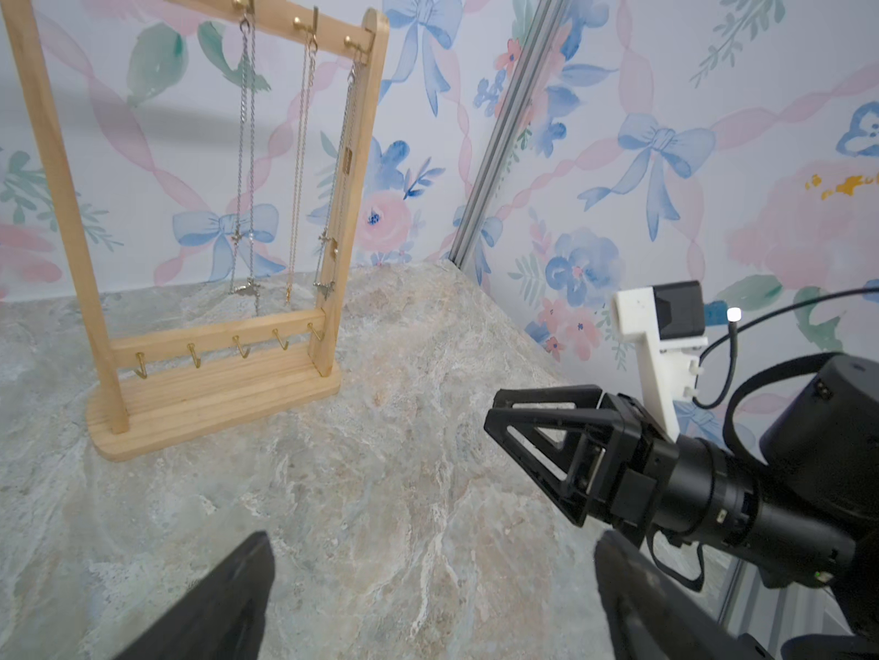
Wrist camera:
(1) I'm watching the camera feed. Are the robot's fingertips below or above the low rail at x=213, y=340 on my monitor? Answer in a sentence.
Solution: In the camera image, the robot's fingertips are below the low rail at x=213, y=340.
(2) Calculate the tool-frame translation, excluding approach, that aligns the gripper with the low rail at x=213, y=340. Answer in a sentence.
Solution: The alignment correction needed for the low rail at x=213, y=340 in the gripper frame is 22.4 cm left and 8.3 cm down.
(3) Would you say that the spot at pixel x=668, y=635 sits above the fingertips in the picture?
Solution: No.
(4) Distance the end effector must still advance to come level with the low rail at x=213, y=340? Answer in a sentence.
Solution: The along-axis distance from the fingertips to the low rail at x=213, y=340 works out to 26.6 cm.
